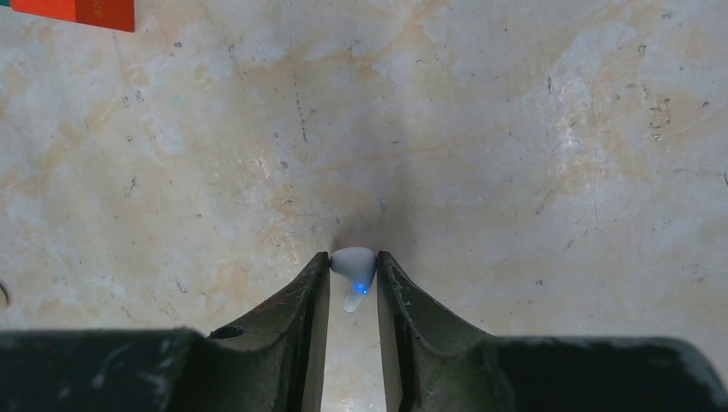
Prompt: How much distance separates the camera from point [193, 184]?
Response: ~6.2 inches

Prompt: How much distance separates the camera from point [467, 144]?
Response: ~5.2 inches

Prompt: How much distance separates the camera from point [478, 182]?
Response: ~5.3 inches

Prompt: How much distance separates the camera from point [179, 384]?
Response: ~1.2 inches

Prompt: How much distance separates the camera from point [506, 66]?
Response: ~4.8 inches

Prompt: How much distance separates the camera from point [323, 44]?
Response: ~5.2 inches

